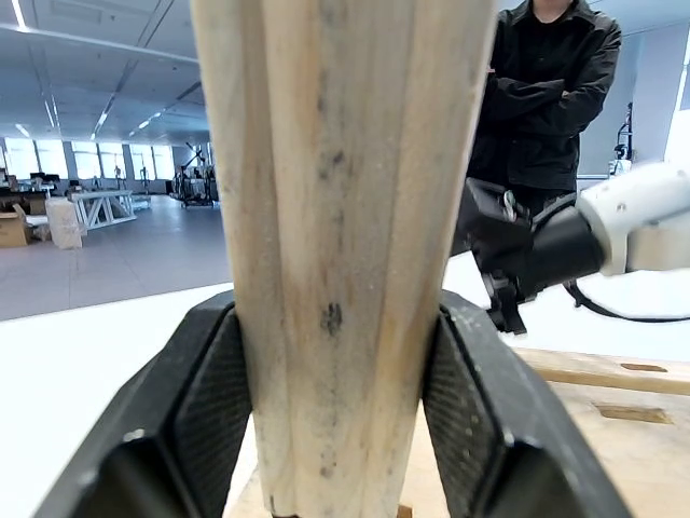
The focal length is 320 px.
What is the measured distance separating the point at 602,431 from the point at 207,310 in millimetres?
250

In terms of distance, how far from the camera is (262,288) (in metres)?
0.066

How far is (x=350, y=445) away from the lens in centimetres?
8.1

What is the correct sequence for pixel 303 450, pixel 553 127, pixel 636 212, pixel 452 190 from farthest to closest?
pixel 553 127 → pixel 636 212 → pixel 303 450 → pixel 452 190

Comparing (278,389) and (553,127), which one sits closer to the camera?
(278,389)

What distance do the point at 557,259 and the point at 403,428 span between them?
18.9cm

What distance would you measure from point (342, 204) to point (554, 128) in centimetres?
124.3

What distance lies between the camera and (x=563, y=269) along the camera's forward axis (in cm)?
21.7

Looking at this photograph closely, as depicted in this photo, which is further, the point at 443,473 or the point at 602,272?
the point at 602,272

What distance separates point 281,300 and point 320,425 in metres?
0.034

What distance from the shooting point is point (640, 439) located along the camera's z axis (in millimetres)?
198

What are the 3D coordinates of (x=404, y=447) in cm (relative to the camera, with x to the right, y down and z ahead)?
(1.6, 4.7, 8.9)

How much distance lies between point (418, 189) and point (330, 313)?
0.095ft

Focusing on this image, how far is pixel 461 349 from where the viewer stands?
6.3 centimetres

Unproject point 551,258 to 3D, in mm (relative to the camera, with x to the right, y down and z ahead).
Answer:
(137, -12, 217)

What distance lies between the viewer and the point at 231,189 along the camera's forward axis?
6.1 cm

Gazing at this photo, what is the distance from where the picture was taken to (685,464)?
17.9 cm

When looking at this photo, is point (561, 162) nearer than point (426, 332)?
No

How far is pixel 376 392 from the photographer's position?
0.075 m

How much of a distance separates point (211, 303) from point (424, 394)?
0.057m

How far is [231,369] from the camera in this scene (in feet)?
0.231

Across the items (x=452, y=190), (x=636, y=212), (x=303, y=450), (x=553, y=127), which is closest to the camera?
(x=452, y=190)

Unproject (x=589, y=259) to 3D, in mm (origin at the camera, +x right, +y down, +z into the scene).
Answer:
(157, -11, 209)
